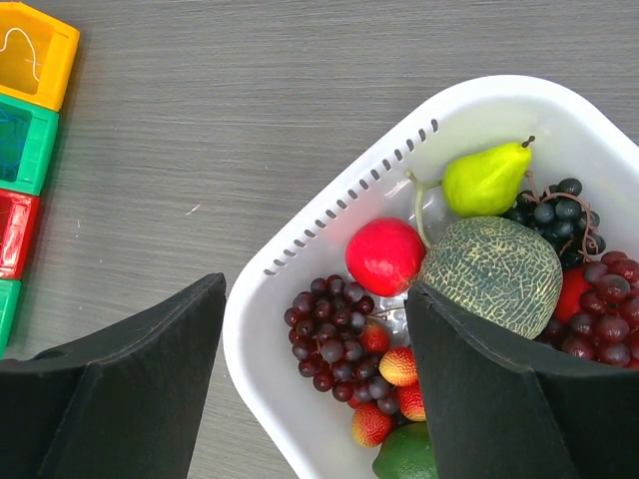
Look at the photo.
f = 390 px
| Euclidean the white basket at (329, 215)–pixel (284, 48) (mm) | 289 |
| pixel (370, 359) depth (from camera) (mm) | 380 |
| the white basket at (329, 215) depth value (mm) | 318 |
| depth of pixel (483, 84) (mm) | 287 |
